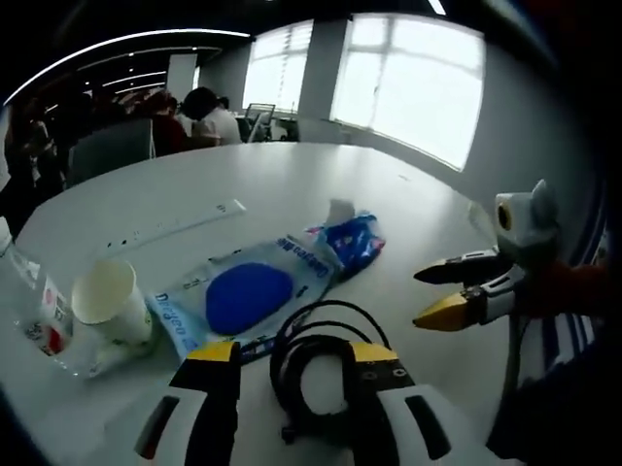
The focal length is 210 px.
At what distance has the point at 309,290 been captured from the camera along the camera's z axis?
0.25 meters

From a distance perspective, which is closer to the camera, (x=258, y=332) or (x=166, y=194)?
(x=258, y=332)

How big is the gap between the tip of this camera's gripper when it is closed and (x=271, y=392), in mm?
94

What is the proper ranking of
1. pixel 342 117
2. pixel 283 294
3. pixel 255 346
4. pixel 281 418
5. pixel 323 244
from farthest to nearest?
pixel 342 117
pixel 323 244
pixel 283 294
pixel 255 346
pixel 281 418

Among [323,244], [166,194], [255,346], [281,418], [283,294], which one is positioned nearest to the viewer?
[281,418]

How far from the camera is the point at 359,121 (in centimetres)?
217.0

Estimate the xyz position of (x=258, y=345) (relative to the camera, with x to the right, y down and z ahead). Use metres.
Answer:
(-0.045, 0.101, 0.187)

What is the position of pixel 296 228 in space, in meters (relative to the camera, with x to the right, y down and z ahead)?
(-0.010, -0.028, 0.350)

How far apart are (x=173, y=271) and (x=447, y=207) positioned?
0.77 metres

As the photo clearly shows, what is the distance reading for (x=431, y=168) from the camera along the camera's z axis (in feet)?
5.58

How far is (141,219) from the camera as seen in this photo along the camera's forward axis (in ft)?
1.06

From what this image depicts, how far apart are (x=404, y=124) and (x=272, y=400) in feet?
8.05

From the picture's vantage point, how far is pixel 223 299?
0.703 feet

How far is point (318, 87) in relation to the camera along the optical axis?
7.504 ft

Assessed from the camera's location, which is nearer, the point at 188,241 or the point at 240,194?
the point at 188,241

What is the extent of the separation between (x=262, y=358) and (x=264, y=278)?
0.10 metres

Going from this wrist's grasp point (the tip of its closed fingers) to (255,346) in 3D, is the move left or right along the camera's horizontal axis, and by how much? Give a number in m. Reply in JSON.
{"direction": "left", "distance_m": 0.046}

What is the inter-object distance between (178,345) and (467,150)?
7.557ft

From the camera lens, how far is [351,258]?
284 mm

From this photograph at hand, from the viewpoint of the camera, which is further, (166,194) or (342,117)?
(342,117)

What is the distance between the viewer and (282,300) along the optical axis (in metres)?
0.23

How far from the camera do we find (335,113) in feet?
7.71

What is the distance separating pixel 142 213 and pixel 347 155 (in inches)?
30.43

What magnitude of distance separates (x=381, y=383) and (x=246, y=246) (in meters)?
0.27

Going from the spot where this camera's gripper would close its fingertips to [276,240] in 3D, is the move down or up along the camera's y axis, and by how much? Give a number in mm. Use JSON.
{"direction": "up", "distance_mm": 58}

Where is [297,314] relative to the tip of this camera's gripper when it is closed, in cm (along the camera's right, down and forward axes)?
(-0.3, 2.7, 9.9)

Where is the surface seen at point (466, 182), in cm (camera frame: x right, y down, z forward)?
(158.4, -61.5, 146.0)
